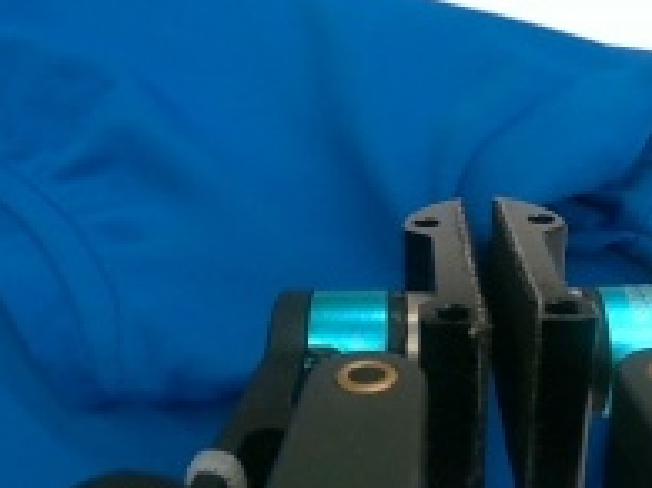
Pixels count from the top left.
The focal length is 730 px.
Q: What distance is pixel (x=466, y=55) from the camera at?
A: Around 18.3 centimetres
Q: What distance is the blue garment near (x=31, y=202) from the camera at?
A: Around 18.1 centimetres
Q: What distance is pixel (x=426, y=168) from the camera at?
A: Around 16.8 centimetres
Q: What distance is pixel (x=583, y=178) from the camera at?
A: Around 15.4 centimetres
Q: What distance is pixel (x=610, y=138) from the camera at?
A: Around 15.7 centimetres
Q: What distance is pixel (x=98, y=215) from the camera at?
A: Around 17.7 centimetres
